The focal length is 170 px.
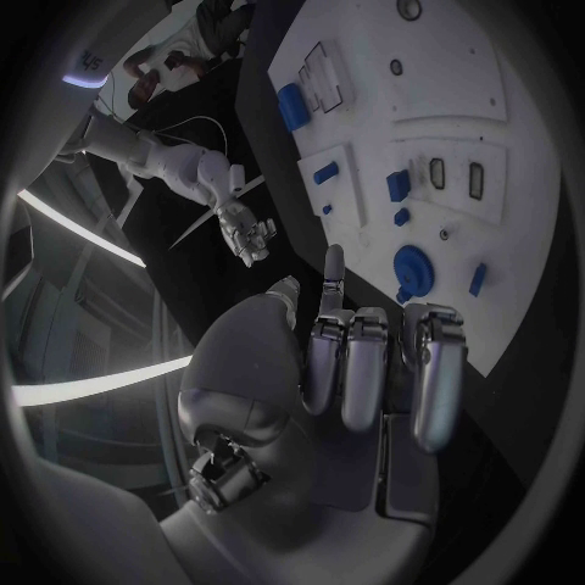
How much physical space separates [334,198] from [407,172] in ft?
0.494

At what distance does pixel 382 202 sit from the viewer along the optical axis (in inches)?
7.66

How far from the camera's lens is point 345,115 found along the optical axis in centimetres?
16.1

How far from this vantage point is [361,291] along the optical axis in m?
0.388

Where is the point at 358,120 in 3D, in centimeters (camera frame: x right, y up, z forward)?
(7.7, 16.7, 15.0)

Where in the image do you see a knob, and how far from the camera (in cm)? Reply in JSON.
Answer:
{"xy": [412, 263], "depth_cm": 17.8}

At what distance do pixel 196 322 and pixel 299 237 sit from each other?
32.73 inches

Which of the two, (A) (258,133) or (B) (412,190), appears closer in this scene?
(B) (412,190)

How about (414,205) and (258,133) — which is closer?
(414,205)

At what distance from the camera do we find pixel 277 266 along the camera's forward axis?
1.070 meters

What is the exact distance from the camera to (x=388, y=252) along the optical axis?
0.234m

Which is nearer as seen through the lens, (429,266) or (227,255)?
(429,266)

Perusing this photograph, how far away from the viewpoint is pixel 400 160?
0.425 ft

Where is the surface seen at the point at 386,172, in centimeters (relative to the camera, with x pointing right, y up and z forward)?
(11.0, 11.5, 16.1)

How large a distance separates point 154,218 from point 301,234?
0.895m

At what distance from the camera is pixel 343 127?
177 millimetres

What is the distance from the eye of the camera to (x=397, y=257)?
7.80 inches

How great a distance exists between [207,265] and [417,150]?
108.0 cm
